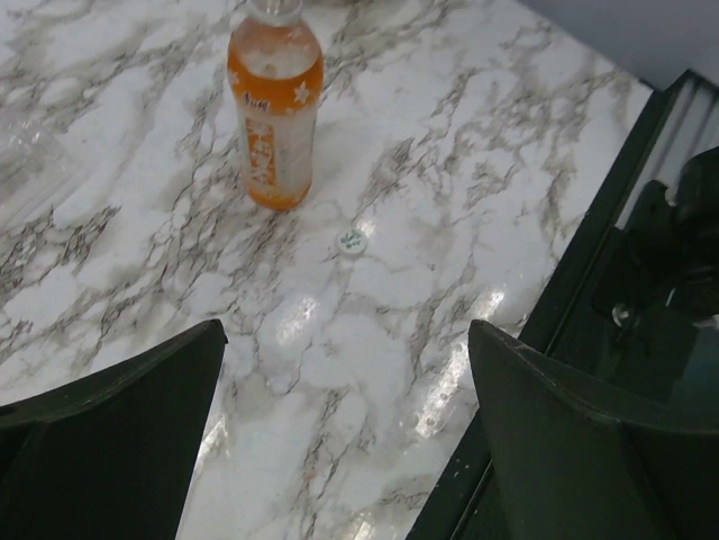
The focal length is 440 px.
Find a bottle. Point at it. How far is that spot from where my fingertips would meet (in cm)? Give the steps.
Where the fingertips would meet: pixel (343, 331), depth ≈ 14.9 cm
Bottle: pixel (275, 62), depth ≈ 26.8 cm
Ahead = object depth - fingertip depth = 26.8 - 14.9 = 11.9 cm
Right of the fingertips ≈ -4.7 cm
Down from the fingertips ≈ -14.9 cm
Straight-line distance = sqrt(ahead^2 + right^2 + down^2) = sqrt(11.9^2 + (-4.7)^2 + (-14.9)^2) = 19.6 cm
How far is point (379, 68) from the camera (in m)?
0.519
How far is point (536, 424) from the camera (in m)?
0.093
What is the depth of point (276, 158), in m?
0.335
